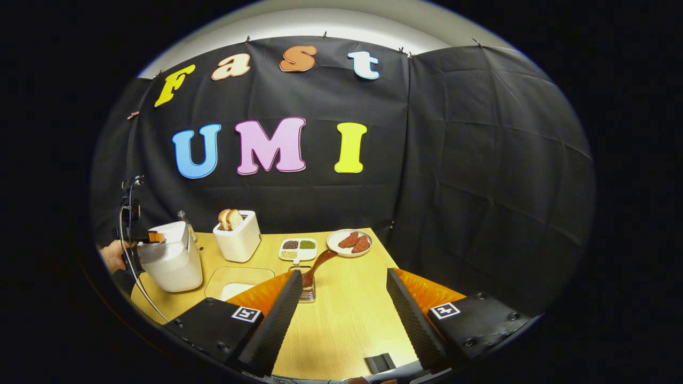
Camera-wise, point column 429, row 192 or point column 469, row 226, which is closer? point column 469, row 226
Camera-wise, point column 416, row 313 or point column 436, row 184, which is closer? point column 416, row 313
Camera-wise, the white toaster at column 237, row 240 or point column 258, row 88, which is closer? the white toaster at column 237, row 240
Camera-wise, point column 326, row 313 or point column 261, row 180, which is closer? point column 326, row 313
